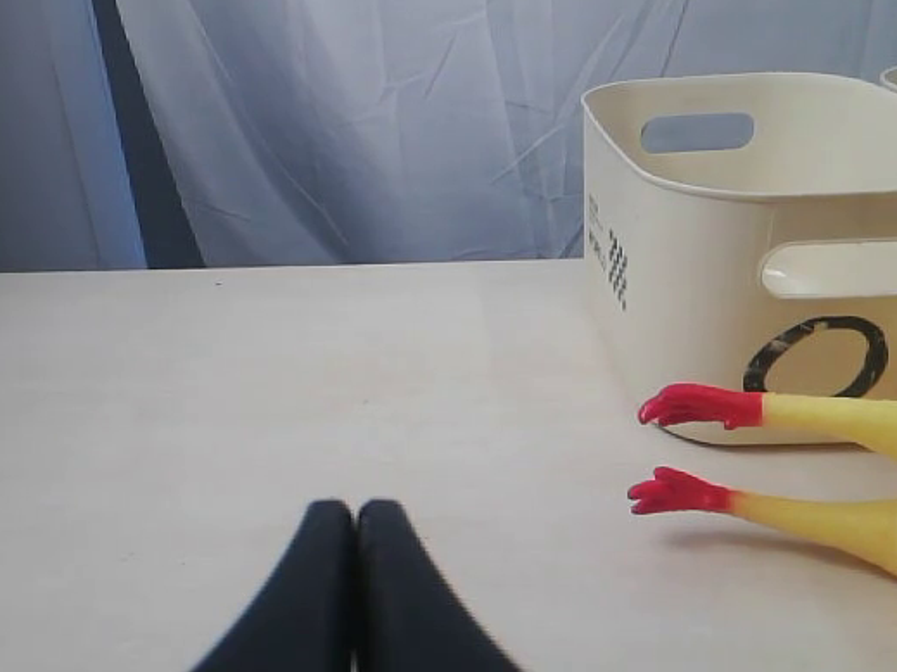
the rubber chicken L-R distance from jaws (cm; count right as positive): 21
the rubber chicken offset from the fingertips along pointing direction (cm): 20
